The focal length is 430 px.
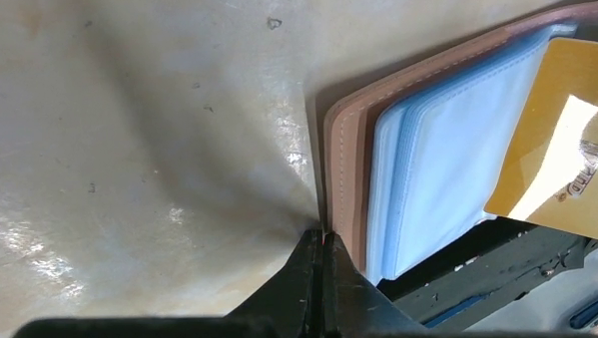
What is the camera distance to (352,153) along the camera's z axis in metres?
0.119

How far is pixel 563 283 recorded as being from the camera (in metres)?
0.395

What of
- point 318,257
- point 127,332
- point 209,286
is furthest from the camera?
point 209,286

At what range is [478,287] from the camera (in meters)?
0.277

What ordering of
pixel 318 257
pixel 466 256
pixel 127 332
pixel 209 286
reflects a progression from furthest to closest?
1. pixel 466 256
2. pixel 209 286
3. pixel 318 257
4. pixel 127 332

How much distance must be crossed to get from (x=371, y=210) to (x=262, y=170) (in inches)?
1.61

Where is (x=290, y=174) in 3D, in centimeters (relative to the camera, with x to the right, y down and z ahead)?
(-0.2, 0.2, 12.2)

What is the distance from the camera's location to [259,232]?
0.438 feet

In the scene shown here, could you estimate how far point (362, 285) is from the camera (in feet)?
0.307

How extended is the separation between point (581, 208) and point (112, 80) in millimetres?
169

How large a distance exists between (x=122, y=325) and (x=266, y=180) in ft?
0.283

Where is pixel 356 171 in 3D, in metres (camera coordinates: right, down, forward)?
(0.017, 0.001, 0.125)

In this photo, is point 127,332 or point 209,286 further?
point 209,286

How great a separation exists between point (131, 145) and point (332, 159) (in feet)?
0.168

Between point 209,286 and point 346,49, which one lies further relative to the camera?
point 209,286

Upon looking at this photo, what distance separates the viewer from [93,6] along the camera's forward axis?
2.86 inches

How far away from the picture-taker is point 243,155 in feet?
0.357

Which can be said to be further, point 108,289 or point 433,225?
point 433,225

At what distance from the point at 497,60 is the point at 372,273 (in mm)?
86

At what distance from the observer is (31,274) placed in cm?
10.4

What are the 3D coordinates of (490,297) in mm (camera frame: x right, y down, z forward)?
(137, 92, 297)

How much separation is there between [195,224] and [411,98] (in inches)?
2.64

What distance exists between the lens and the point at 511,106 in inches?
5.28
